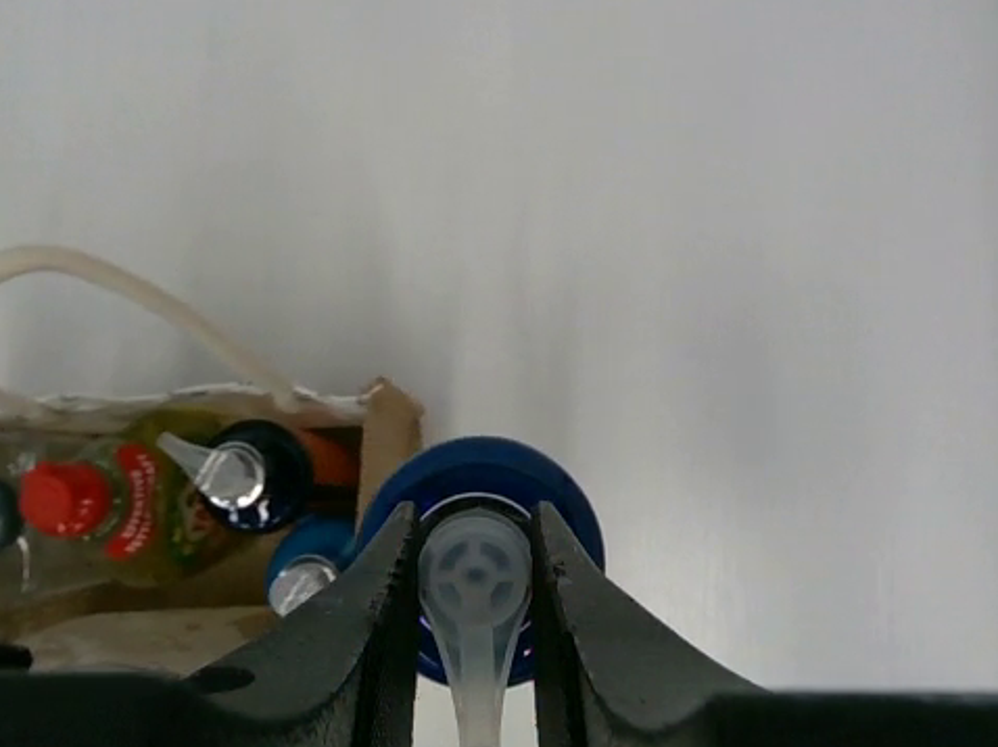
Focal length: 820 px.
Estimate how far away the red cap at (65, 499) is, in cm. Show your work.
Physical size: about 2.9 cm
Edges: (65, 464), (65, 537)
Size in pixels = 537 - 464 = 73 px
Distance from the camera = focal length * physical size / size in pixels = 820 * 2.9 / 73 = 32.6 cm
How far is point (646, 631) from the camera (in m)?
0.089
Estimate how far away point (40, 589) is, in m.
0.360
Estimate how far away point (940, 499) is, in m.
0.518
